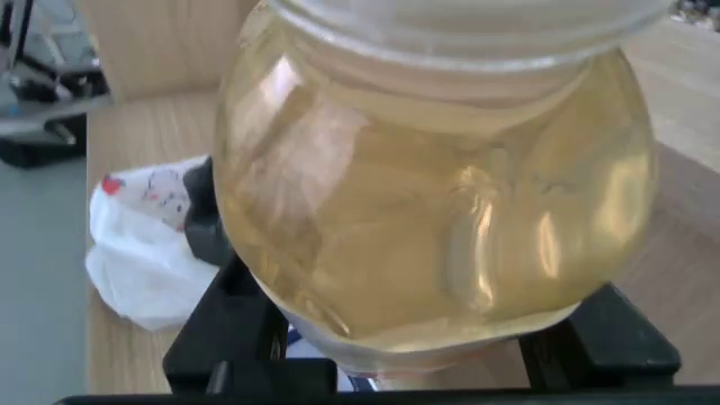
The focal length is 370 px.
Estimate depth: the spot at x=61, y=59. Roughly 2085 mm
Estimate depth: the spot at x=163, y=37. Roughly 648 mm
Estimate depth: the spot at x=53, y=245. Roughly 1279 mm
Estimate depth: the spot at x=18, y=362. Roughly 989 mm
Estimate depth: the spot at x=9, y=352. Roughly 1006 mm
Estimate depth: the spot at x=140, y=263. Roughly 311 mm
